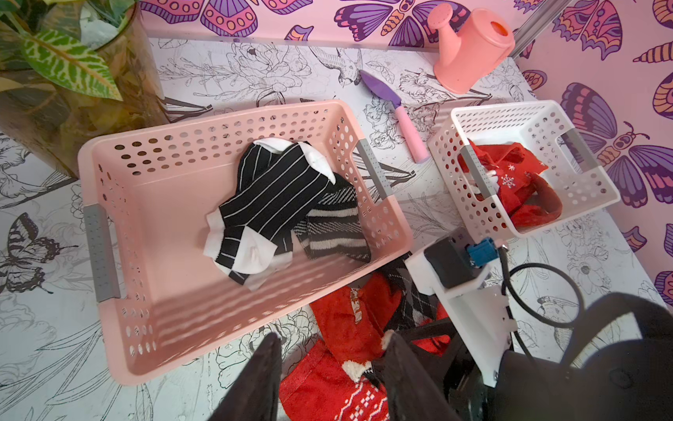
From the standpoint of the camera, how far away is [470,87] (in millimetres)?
604

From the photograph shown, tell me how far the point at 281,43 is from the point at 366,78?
177mm

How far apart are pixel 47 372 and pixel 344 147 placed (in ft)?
1.246

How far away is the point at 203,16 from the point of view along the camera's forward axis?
16.86 inches

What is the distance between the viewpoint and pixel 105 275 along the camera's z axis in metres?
0.215

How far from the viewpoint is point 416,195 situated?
0.446m

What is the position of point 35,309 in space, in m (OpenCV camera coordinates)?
(-0.291, 0.090, 0.257)

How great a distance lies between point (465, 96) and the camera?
58.6 cm

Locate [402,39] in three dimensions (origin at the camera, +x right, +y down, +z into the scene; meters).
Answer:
(0.152, -0.371, 0.596)

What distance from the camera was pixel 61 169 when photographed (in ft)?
0.959

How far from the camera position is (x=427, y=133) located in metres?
0.506

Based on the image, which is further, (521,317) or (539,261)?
(539,261)

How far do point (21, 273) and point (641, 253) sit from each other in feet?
3.367

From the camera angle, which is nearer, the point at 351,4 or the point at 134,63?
the point at 134,63

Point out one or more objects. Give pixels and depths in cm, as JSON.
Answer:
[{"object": "pink basket", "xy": [199, 128], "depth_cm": 29.2}, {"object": "white basket", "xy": [505, 107], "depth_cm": 47.3}]

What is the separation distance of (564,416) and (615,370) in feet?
0.220

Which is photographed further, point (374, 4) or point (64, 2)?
point (374, 4)

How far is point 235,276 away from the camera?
0.315 meters
